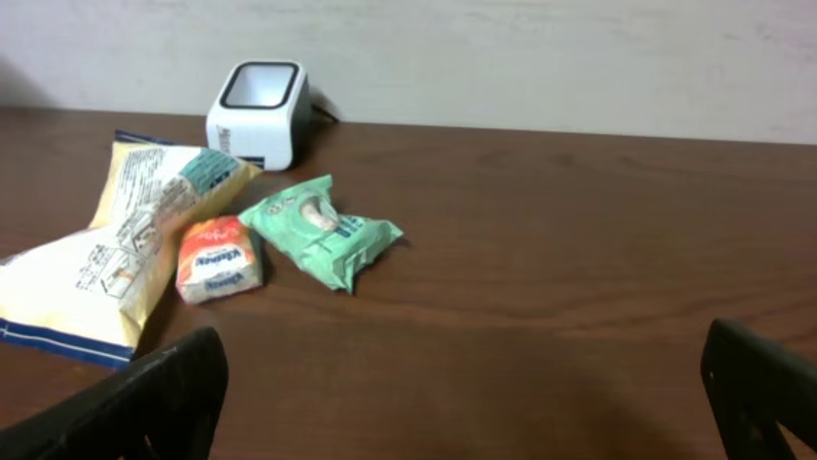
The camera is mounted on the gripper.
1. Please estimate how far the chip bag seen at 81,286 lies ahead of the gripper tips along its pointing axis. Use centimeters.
Still 16.0 centimeters.
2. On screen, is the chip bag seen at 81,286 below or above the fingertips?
In the picture, the chip bag seen at 81,286 is above the fingertips.
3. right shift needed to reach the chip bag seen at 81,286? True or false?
false
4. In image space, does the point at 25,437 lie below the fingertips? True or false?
True.
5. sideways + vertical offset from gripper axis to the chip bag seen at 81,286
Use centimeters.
Shift 22.9 centimeters left and 9.4 centimeters down.
